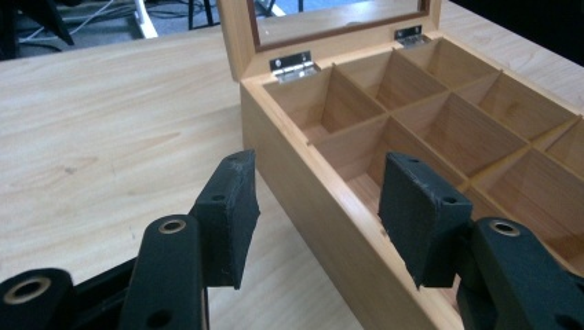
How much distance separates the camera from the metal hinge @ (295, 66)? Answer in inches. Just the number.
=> 9.5
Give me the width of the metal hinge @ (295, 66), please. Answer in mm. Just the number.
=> 21
